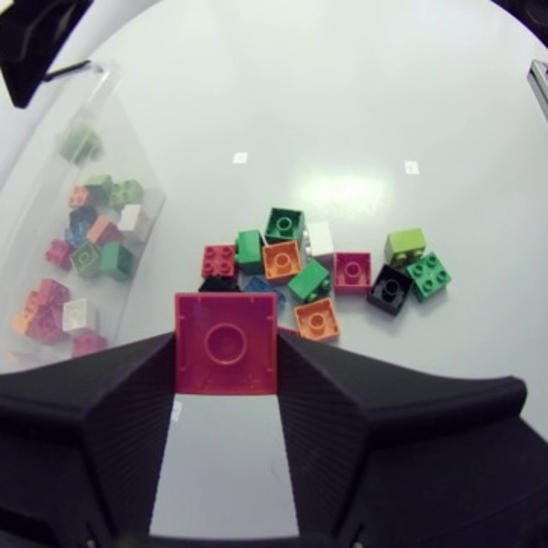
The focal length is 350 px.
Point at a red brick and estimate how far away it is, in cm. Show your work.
Location: (226, 323)
Endpoints: (225, 293), (225, 395)
Apparent size = 395 − 293 = 102 px
Physical size ≈ 3.3 cm
Distance from the camera = focal length × physical size / apparent size = 350 × 3.3 / 102 = 11.3 cm
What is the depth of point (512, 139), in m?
0.30
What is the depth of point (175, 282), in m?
0.35
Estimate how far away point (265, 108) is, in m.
0.42
